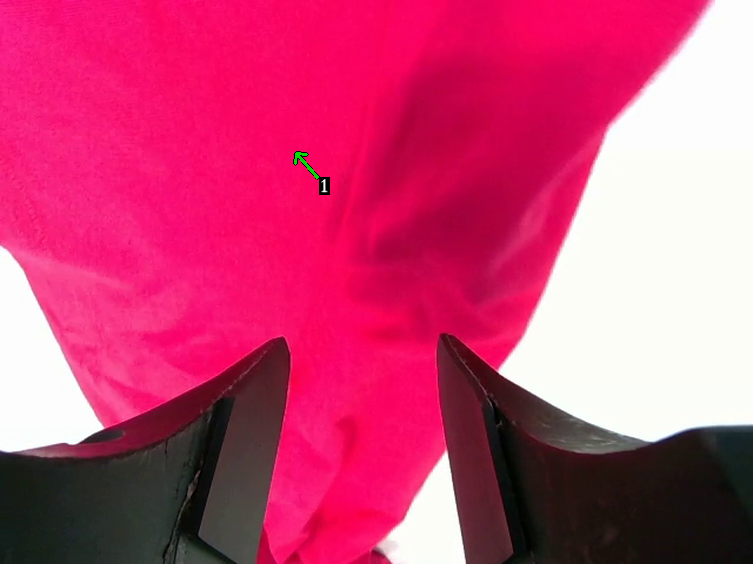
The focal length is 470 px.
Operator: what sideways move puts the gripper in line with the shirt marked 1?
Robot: 0.9 inches to the left.
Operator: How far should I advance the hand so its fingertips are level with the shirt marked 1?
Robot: About 2.0 inches.
